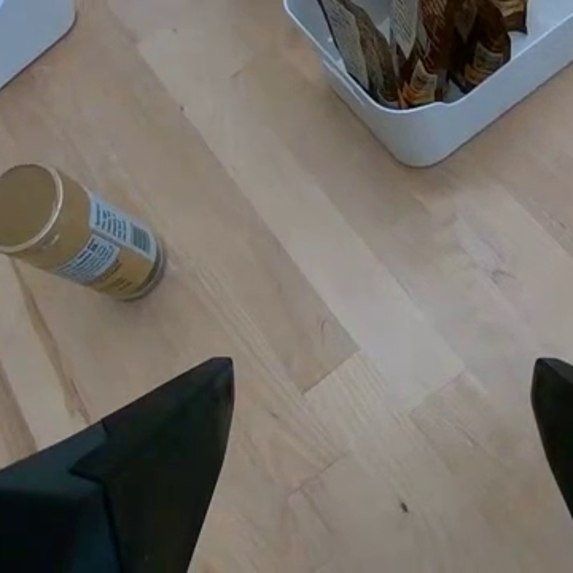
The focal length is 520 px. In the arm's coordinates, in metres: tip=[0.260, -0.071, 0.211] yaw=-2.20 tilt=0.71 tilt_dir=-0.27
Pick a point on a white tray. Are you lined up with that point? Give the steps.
White tray: at (422, 134)
Going straight down, the gripper lands at: (458, 423)
Error right in the image: about -0.007 m
Error up in the image: about 0.169 m
Image right, in the arm's axes = (cos(yaw), sin(yaw)) = (cos(-2.20), sin(-2.20)) = (-0.589, -0.808)
Image up, in the arm's axes = (-sin(yaw), cos(yaw)) = (0.808, -0.589)
Move = error right * image right + error up * image up = -0.007 * (-0.589, -0.808) + 0.169 * (0.808, -0.589) = (0.141, -0.094) m
Target = tip + move = (0.260, -0.071) + (0.141, -0.094) = (0.401, -0.165) m
Distance to move = sqrt(0.141^2 + (-0.094)^2) = 0.169 m
Lined up (within 0.02 m)? 0.169 >= 0.02, so no
